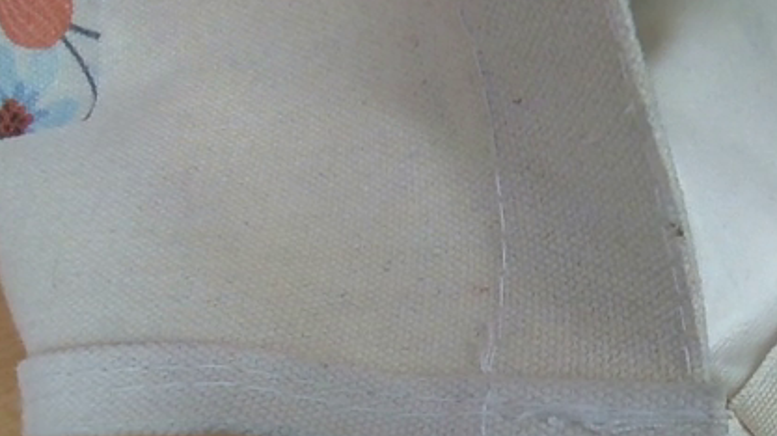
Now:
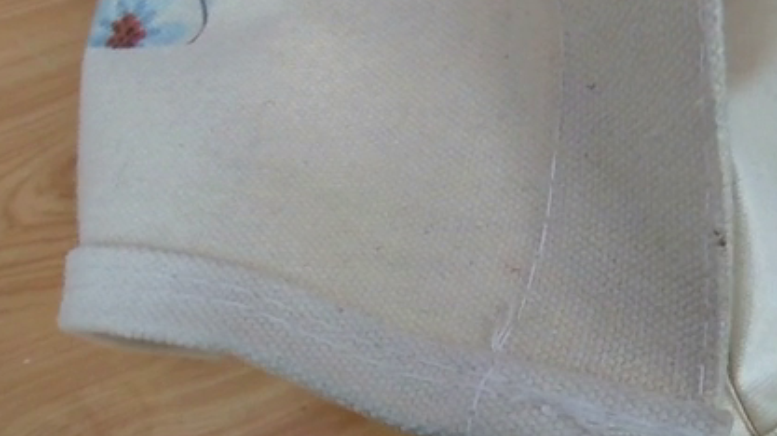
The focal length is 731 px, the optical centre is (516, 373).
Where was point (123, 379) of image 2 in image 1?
[2, 402]
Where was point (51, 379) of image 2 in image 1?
out of view
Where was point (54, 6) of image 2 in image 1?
out of view
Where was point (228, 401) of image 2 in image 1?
hidden
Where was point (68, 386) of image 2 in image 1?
out of view
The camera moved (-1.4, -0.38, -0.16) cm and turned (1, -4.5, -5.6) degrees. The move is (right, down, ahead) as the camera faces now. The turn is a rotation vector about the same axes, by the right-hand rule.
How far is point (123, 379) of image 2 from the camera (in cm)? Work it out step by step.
In image 1: (2, 402)
Lens distortion: too large to triangulate
Depth: about 24.5 cm
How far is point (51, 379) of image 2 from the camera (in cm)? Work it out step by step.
In image 1: out of view, so can't triangulate
Depth: about 24.0 cm
